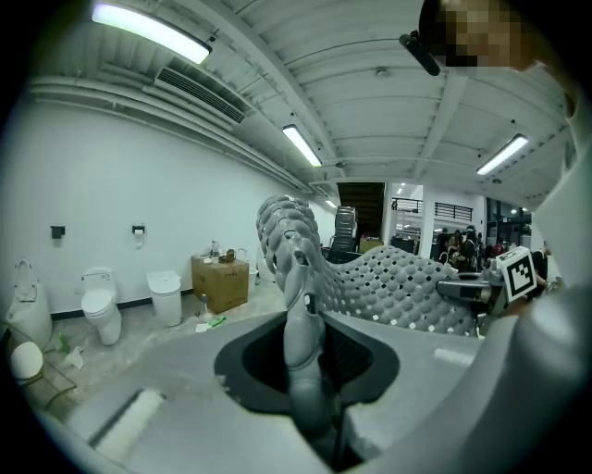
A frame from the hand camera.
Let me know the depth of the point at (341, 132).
around 1.816 m
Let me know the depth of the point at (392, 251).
around 0.312 m
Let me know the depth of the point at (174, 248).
around 1.627 m
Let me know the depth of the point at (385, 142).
around 1.771 m
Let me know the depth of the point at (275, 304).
around 2.081 m
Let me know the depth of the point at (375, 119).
around 1.383 m
